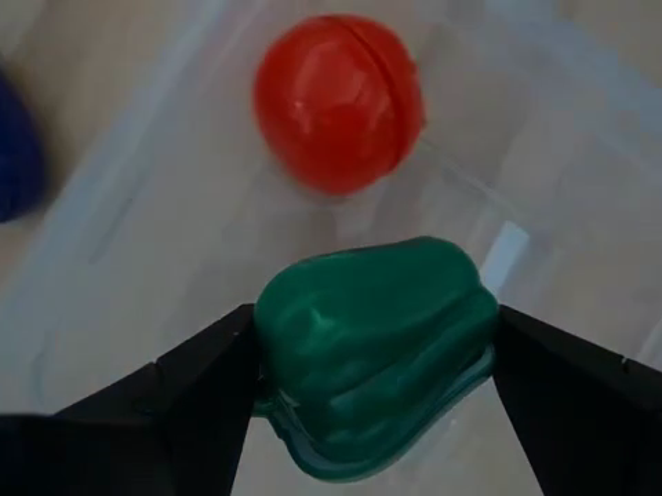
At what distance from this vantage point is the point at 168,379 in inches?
2.72

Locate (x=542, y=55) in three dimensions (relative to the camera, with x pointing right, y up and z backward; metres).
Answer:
(0.084, 0.076, -0.175)

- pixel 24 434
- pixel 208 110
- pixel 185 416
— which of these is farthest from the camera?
pixel 208 110

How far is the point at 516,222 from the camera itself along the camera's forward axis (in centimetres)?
17.8

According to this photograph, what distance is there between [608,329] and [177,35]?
0.21m

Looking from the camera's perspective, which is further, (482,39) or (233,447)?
(482,39)

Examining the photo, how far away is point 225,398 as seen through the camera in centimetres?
8.0

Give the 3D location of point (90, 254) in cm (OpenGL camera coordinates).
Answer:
(-9.0, -0.2, -16.6)

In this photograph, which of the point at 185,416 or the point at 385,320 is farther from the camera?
the point at 385,320

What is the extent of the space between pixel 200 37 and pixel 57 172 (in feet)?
0.24

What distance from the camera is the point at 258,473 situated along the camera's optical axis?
176 millimetres

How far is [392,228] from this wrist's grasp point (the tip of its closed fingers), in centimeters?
7.2

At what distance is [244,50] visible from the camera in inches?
6.54

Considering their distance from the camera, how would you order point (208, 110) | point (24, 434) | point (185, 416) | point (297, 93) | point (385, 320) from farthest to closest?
point (208, 110)
point (297, 93)
point (385, 320)
point (185, 416)
point (24, 434)

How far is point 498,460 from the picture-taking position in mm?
184

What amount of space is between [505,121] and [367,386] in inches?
5.30

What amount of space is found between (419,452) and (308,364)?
123 mm

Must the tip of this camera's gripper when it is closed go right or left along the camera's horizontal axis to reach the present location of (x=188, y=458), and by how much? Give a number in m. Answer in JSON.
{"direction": "left", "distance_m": 0.032}

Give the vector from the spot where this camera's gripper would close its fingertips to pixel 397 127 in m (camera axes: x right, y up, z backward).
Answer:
(0.008, 0.054, -0.016)

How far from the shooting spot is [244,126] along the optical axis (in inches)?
6.61

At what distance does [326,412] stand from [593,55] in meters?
0.18

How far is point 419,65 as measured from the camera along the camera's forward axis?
17.2cm

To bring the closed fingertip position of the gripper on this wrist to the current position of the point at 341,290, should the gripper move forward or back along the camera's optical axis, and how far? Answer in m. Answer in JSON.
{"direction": "back", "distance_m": 0.023}

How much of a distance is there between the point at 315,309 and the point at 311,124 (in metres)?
0.06

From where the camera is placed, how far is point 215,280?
17.1cm

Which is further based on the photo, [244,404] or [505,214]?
[505,214]

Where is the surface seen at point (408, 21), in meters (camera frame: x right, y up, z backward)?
(0.030, 0.087, -0.170)
